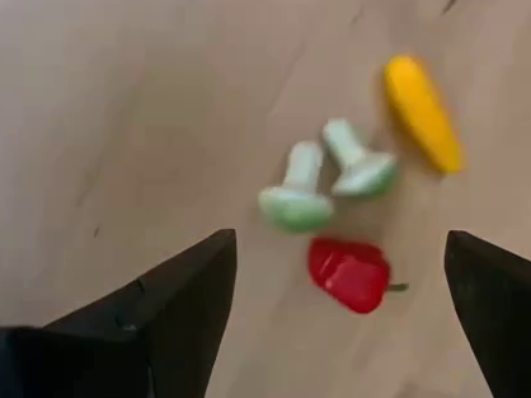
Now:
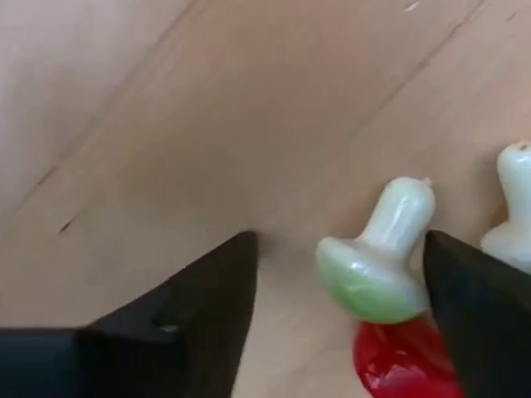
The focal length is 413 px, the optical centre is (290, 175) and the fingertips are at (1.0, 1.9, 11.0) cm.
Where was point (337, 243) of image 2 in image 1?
[269, 186]
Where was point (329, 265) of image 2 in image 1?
[268, 204]
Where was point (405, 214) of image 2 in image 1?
[306, 160]
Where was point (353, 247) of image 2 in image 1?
[279, 185]
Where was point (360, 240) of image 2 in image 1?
[283, 184]
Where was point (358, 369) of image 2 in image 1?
[315, 279]
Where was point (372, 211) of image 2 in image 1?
[289, 168]
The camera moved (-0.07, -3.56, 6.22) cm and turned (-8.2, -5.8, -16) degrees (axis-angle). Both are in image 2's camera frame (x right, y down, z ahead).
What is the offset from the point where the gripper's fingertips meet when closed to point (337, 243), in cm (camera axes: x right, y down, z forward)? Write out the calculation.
Same point in image 1: (269, 186)
Lens distortion: small
Without the rotation = (269, 186) rotated by (8.2, 5.8, 16) degrees = (316, 127)
Shift in y = 127 - 243 = -116 px
Pixels from centre = 127 - 175 = -48 px
Depth = (focal length * move down - pixels from centre * move ahead) / shift = (413 * (-3.56) - (-48) * 6.22) / (-116) = (-1470.28 - (-298.56)) / (-116) = -1171.72 / (-116) = 10.1 cm
Right of the camera = (x - centre x) * depth / focal length = (337 - 290) * 10.1 / 413 = 1.1 cm
Down from the camera = (y - centre y) * depth / focal length = (243 - 175) * 10.1 / 413 = 1.7 cm
Offset = (right, down, depth) - fingertips = (1.1, 1.7, 10.1) - (1.0, 1.9, 11.0) = (0.1, -0.2, -0.9) cm
Between the fingers? yes
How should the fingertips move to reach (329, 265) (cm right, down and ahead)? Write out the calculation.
Same point in image 1: (268, 204)
Lens distortion: small
Without the rotation = (268, 204) rotated by (8.2, 5.8, 16) degrees = (310, 144)
Shift in y = 144 - 265 = -121 px
Pixels from centre = 144 - 175 = -31 px
Depth = (focal length * move down - pixels from centre * move ahead) / shift = (413 * (-3.56) - (-31) * 6.22) / (-121) = (-1470.28 - (-192.82)) / (-121) = -1277.46 / (-121) = 10.6 cm
Right of the camera = (x - centre x) * depth / focal length = (329 - 290) * 10.6 / 413 = 1.0 cm
Down from the camera = (y - centre y) * depth / focal length = (265 - 175) * 10.6 / 413 = 2.3 cm
Offset = (right, down, depth) - fingertips = (1.0, 2.3, 10.6) - (1.0, 1.9, 11.0) = (0.0, 0.4, -0.4) cm
Between the fingers? yes
